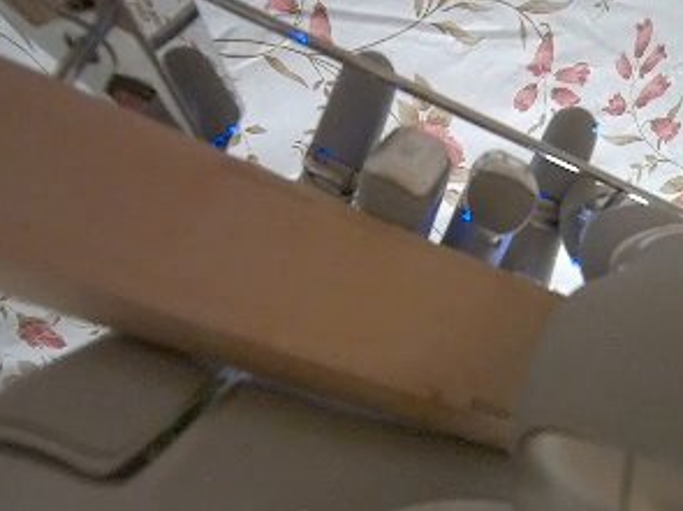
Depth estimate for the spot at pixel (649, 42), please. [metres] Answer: 0.354
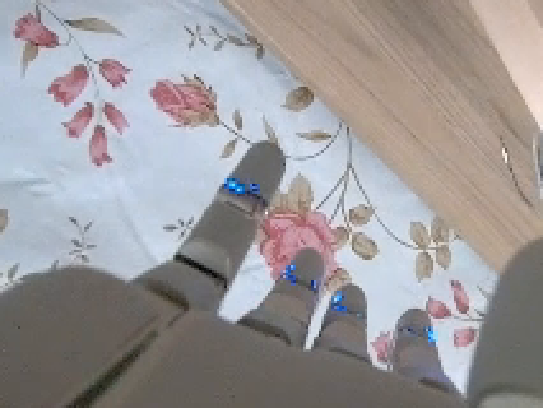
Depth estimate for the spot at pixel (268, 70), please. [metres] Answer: 0.433
